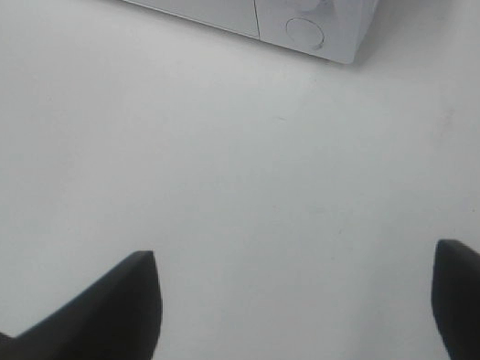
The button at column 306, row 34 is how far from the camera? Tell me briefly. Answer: 39.5 cm, roughly.
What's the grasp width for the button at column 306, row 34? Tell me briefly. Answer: Somewhere near 3.5 cm.
